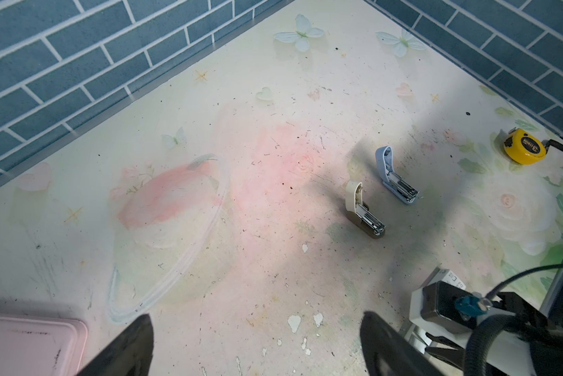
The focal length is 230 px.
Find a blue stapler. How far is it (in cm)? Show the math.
Location: (398, 186)
Opposite edges: (377, 149), (410, 204)
Size in the image = sqrt((410 - 377)**2 + (204 - 149)**2) = 64 px
Actual size ~ 10.6 cm
Distance from the camera = focal length * actual size / size in the image = 230 * 10.6 / 64 = 38.1 cm
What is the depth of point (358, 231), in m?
0.376
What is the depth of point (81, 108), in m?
0.417
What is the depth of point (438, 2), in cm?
52.4
